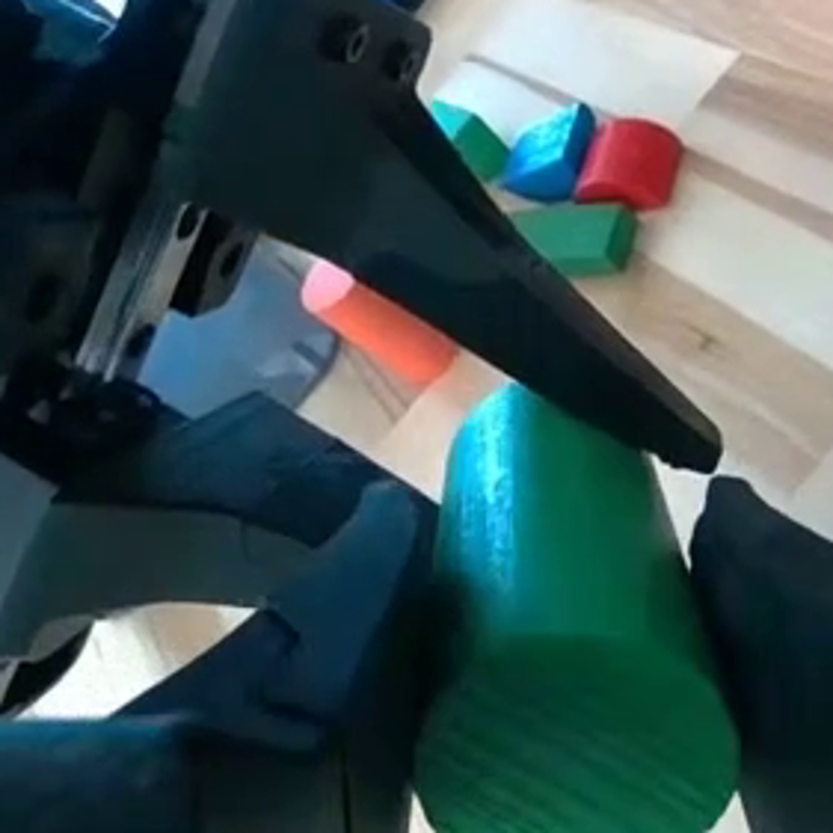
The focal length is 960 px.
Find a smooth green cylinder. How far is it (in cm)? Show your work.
Position in the image: (579, 745)
Opposite edges: (437, 627), (706, 654)
Apparent span = sqrt((706 - 437)^2 + (654 - 627)^2) = 270 px
Real span ≈ 2.3 cm
Distance from the camera = focal length * real span / apparent span = 960 * 2.3 / 270 = 8.2 cm
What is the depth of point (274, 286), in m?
0.433
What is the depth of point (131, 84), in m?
0.124
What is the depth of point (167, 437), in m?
0.136
